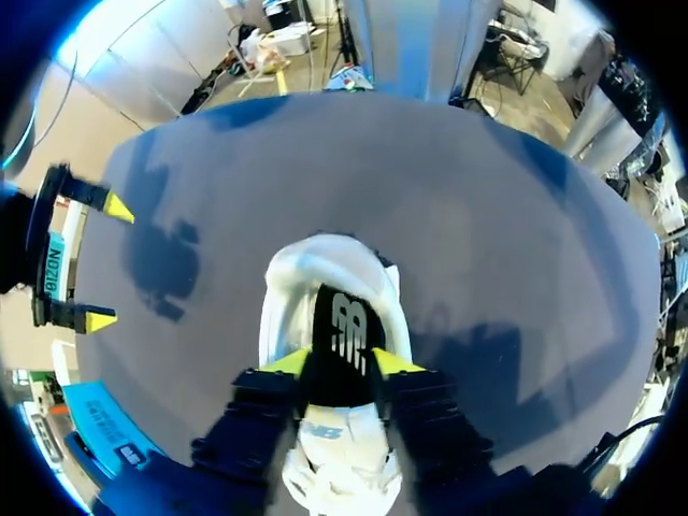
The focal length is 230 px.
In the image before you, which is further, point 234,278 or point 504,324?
point 234,278

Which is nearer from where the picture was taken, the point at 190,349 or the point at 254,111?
the point at 190,349

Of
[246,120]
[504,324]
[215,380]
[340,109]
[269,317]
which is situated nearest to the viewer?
[269,317]

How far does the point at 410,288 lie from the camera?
7.79 inches

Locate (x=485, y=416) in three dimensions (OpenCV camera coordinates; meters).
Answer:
(0.150, 0.161, 0.162)

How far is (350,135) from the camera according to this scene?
0.233m

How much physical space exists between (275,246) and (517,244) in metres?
0.254

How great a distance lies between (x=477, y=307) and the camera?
7.29 inches

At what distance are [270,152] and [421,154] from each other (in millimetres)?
178

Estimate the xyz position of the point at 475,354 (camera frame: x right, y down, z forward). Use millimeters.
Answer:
(127, 87, 178)

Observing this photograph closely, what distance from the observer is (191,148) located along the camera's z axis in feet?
0.905

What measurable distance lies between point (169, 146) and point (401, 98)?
407mm

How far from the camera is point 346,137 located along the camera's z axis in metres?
0.233

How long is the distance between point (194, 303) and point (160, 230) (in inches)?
5.44

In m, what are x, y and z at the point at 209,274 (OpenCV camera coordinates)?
(-0.154, 0.013, 0.231)

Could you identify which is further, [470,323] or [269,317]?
[470,323]

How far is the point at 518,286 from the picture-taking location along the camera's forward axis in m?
0.180

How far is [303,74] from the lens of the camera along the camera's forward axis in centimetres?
129.4

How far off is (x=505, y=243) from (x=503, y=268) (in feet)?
0.086

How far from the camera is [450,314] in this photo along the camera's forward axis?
7.42 inches

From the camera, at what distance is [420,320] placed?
0.192 m

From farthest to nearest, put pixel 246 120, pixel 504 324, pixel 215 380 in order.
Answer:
pixel 246 120 > pixel 215 380 > pixel 504 324

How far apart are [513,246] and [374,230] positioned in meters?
0.150
